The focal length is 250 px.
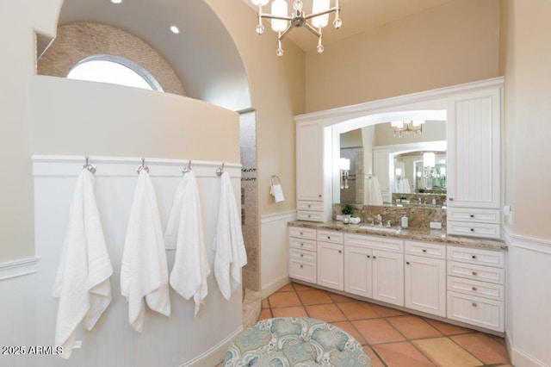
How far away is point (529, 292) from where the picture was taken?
190 centimetres

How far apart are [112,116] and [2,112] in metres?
0.50

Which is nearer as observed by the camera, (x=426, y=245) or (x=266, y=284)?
(x=426, y=245)

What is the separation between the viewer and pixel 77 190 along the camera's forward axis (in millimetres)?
1393

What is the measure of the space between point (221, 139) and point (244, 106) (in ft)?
3.78

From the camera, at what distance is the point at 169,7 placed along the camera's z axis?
8.71ft

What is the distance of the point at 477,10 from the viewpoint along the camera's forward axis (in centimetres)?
290

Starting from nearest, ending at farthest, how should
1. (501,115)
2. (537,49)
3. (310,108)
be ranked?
(537,49) < (501,115) < (310,108)

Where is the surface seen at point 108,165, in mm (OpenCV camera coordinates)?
(-1068, -113, 1563)

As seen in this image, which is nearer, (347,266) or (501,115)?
(501,115)

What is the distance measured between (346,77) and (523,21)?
216 cm

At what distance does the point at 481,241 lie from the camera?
2.46m

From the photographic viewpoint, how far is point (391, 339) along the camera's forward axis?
7.93 feet

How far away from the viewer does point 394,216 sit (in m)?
3.51

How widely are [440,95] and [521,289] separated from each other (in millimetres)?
2068

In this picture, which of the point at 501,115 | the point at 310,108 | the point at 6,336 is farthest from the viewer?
the point at 310,108

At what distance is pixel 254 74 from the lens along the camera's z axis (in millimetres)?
3203

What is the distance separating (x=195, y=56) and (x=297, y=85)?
1667mm

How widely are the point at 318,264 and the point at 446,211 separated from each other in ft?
5.76

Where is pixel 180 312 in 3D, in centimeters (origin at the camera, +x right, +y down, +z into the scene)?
(-73, 99, 189)

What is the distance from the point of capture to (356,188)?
13.0ft

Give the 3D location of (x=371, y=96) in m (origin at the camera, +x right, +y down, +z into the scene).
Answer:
(1.43, -1.30, 3.64)

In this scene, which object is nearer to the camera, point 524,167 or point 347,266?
point 524,167
